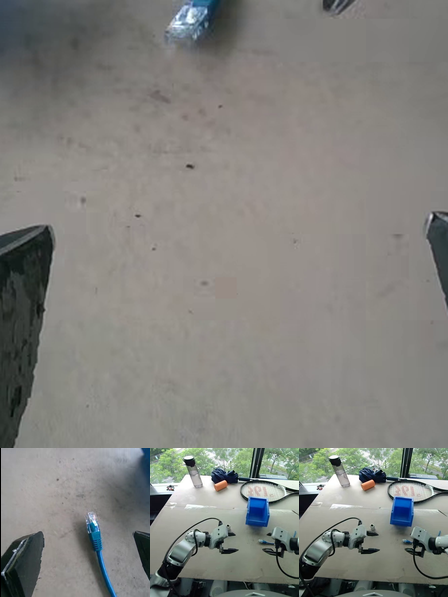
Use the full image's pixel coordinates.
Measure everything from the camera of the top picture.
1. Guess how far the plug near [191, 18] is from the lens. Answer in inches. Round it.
8 inches
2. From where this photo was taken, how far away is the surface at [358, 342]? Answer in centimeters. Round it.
15 centimeters
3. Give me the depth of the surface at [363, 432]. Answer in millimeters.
137 millimeters
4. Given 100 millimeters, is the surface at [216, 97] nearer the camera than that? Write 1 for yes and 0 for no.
0
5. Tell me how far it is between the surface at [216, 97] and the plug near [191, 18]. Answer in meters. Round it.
0.04 meters
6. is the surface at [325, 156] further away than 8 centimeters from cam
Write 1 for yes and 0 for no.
1
